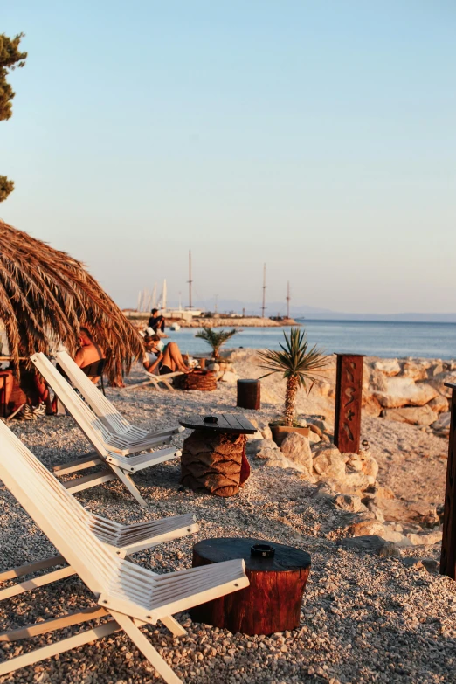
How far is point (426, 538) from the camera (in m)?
5.658
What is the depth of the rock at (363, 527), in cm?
489.5
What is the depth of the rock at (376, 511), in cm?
650.4
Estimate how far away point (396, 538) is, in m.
5.082
